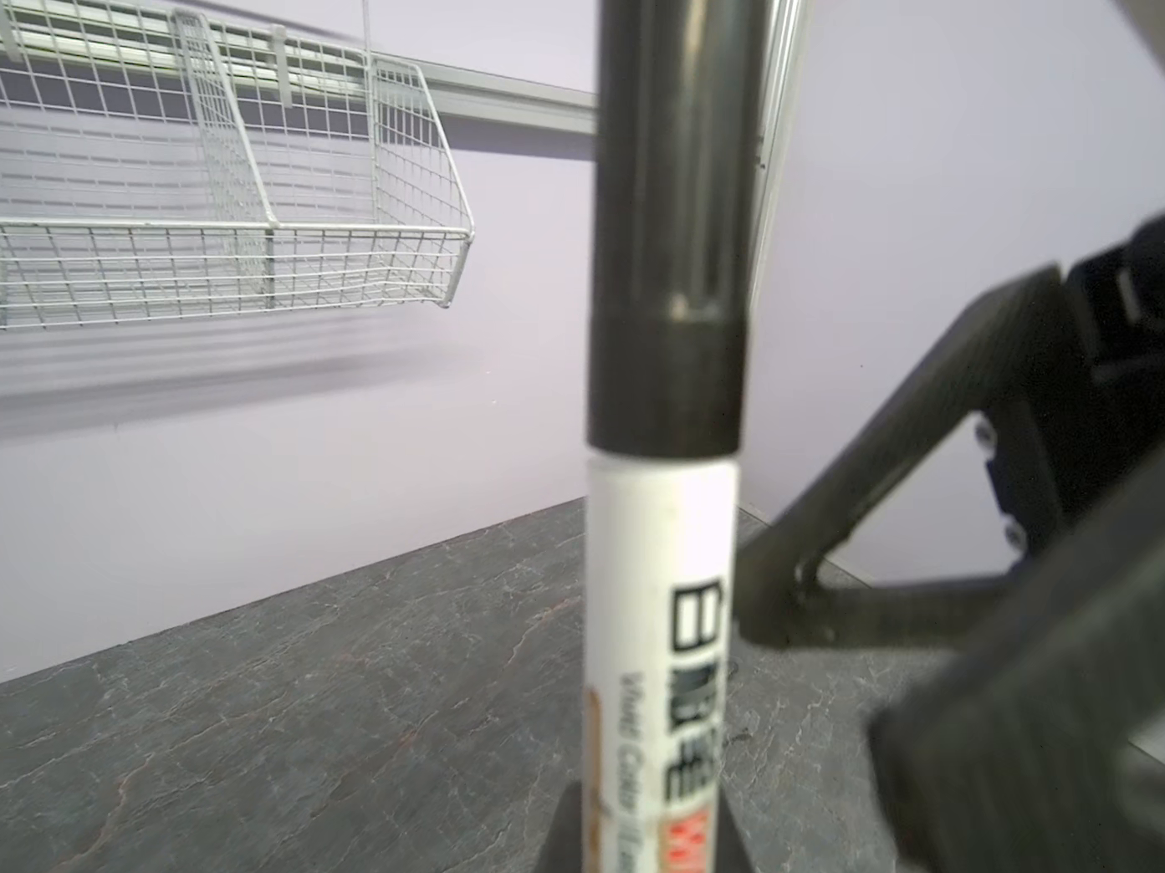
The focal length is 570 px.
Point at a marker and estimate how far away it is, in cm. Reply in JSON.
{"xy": [638, 851], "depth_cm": 5.2}
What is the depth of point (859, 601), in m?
0.101
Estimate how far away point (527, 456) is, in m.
0.641
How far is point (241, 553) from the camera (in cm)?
48.2
